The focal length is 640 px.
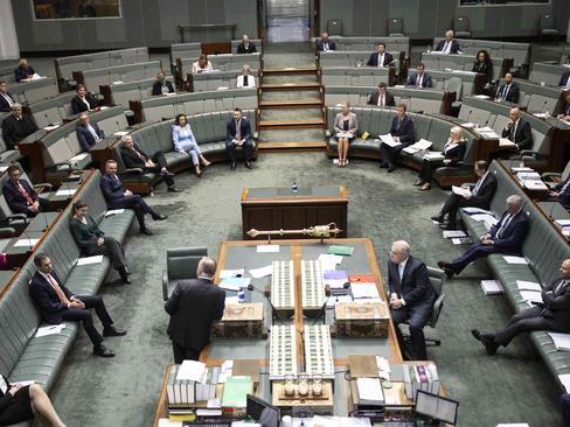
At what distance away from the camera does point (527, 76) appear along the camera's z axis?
1683cm

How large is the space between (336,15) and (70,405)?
56.5 feet

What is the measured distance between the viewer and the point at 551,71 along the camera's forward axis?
15.0 m

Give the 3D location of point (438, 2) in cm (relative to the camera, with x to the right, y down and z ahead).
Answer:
(487, -669, 2060)

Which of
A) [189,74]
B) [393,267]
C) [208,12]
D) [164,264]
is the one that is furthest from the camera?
[208,12]

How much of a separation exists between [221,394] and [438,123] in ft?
27.8

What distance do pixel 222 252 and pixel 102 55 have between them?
469 inches

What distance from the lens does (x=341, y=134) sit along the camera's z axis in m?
12.7

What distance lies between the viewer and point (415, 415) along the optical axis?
4.69 meters

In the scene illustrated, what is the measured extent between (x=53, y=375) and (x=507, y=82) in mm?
10900

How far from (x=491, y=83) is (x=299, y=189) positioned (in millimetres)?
7772

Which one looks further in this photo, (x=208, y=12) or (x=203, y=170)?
(x=208, y=12)

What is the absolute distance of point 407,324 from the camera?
7.12 meters

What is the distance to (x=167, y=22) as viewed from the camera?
69.1 ft

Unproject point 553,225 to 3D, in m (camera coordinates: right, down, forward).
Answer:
(3.09, 0.14, 7.56)

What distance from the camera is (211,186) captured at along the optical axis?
1197cm

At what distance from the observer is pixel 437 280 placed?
6875mm

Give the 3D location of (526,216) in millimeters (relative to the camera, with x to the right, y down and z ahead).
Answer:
(2974, 36, 8059)

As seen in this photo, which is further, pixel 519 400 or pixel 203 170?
pixel 203 170

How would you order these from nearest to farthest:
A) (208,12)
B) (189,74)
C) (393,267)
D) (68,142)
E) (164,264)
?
(393,267)
(164,264)
(68,142)
(189,74)
(208,12)

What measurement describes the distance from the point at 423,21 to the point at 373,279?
16.1 meters

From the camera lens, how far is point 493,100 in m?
12.6
